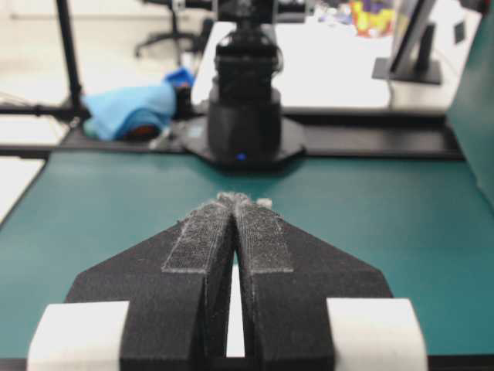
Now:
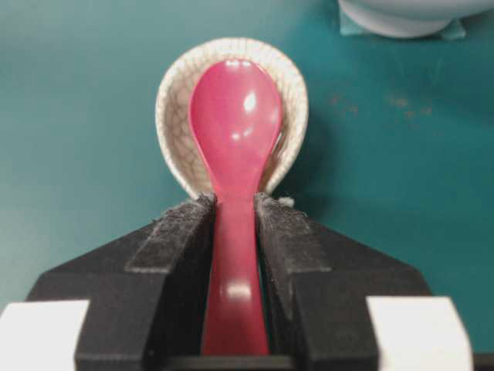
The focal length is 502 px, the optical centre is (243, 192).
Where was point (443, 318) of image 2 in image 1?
on the gripper
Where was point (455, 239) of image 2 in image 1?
out of view
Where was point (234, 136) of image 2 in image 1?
out of view
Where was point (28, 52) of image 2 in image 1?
out of view
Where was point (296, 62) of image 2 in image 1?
out of view
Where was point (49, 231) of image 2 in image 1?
out of view
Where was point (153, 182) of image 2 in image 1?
out of view
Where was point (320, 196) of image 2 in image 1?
out of view
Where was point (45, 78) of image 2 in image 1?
out of view
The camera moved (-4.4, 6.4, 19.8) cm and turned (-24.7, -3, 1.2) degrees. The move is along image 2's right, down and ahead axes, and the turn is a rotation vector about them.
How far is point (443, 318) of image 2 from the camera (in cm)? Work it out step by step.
Same point in image 1: it moves with the camera, so can't triangulate
Depth ≈ 7.4 cm
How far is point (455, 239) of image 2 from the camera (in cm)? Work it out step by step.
Same point in image 1: out of view, so can't triangulate
Depth ≈ 20.2 cm
